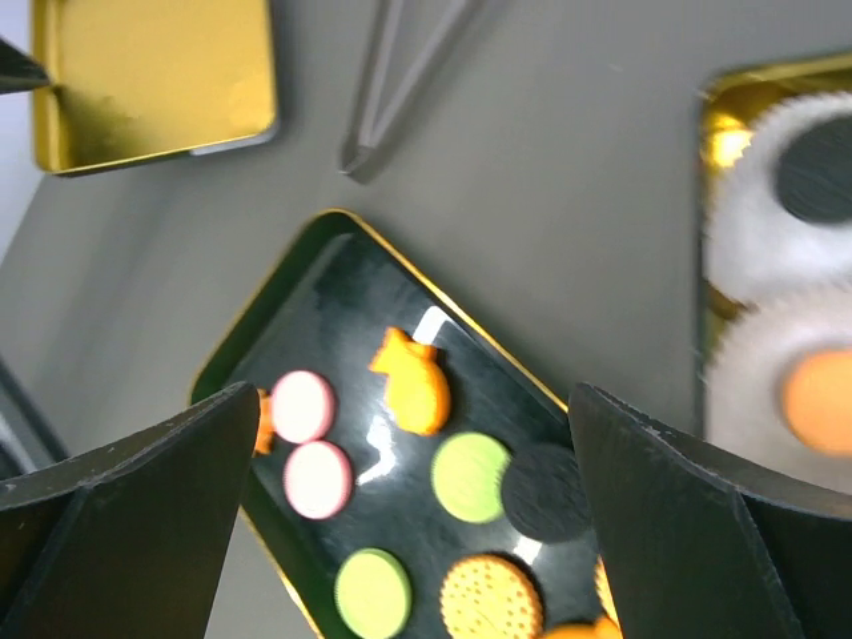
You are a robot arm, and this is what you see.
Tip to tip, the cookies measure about 6.6 centimetres.
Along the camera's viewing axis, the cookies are 28.1 centimetres out.
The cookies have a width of 3.5 centimetres.
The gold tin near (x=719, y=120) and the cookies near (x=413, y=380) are 18.6 centimetres apart.
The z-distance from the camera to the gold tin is 21.8 centimetres.
